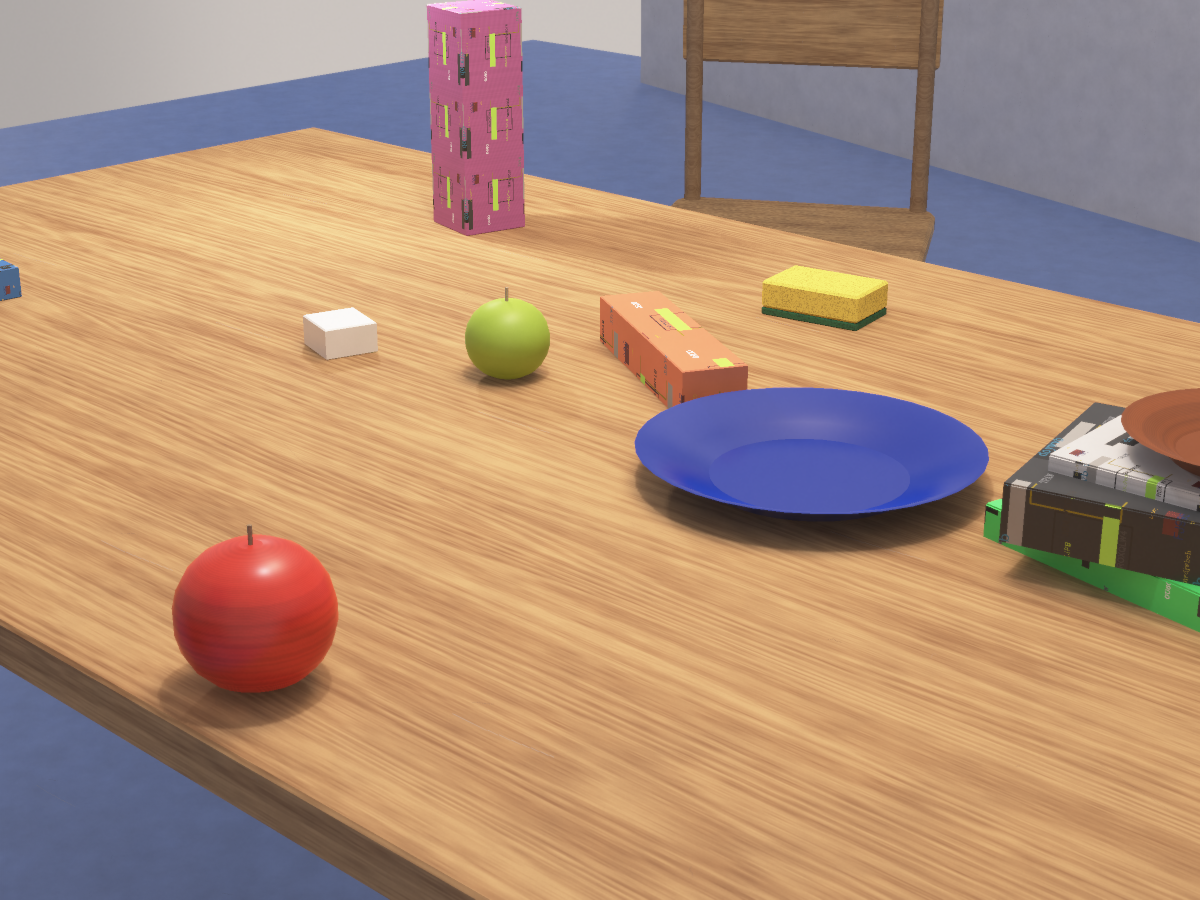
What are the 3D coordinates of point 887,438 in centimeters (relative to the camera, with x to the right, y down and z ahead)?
(18.8, -0.8, 126.3)

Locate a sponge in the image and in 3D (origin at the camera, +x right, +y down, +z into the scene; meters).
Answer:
(825, 297), at (0.177, -0.120, 1.512)

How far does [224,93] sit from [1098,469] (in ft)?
19.341

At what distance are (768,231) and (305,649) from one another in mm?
961

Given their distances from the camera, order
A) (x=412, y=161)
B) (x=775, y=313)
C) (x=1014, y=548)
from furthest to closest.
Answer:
(x=412, y=161) > (x=775, y=313) > (x=1014, y=548)

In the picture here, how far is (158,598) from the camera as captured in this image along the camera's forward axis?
1.058m

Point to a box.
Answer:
(668, 348)

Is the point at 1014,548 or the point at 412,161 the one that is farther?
the point at 412,161

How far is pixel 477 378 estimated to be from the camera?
1403mm

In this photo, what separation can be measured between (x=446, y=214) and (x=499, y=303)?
0.440m

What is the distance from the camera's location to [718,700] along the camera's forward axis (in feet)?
3.115

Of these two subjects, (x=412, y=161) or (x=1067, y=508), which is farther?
(x=412, y=161)

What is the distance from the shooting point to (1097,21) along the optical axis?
4.917 metres

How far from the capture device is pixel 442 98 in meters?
1.764

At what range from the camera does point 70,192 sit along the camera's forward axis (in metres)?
1.940

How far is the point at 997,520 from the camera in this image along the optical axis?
112.3 cm

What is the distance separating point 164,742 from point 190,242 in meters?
0.897

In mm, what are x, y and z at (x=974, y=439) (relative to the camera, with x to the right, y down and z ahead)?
(237, -7, 1221)

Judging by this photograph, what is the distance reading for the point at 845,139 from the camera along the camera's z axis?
587.8 centimetres
